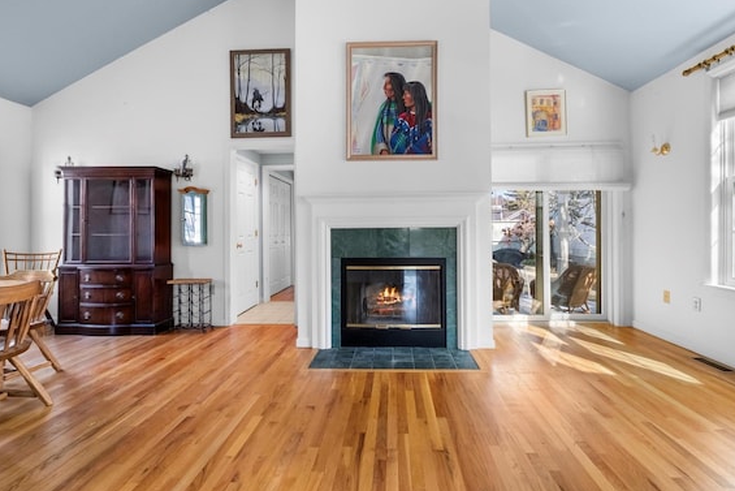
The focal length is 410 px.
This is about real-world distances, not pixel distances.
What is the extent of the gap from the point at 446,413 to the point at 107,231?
396cm

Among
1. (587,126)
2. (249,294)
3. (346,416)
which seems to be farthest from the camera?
(249,294)

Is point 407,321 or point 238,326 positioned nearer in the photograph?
point 407,321

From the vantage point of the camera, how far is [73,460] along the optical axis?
6.43 ft

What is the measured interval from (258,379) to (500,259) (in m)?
2.91

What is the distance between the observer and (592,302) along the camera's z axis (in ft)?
15.3

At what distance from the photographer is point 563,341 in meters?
3.89

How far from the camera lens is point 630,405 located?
249 cm

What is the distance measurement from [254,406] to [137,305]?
8.21ft

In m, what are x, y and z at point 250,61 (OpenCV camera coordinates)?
(-1.32, -2.07, 4.58)

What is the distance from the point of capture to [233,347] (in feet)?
12.7

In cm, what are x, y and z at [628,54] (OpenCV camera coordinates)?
(243, -178, 373)

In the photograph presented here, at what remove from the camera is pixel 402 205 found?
12.2 feet

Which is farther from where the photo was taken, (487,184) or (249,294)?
(249,294)

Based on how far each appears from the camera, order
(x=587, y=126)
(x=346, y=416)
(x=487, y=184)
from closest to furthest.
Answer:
(x=346, y=416), (x=487, y=184), (x=587, y=126)

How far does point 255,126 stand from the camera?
461cm

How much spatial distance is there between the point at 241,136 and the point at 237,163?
0.40 m

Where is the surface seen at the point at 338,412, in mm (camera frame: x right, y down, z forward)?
(-168, 973, 2450)

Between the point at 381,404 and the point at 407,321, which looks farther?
the point at 407,321

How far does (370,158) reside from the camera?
3.70 metres

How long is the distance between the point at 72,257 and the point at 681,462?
523 centimetres

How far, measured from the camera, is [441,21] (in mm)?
3642

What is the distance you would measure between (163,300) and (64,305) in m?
0.95
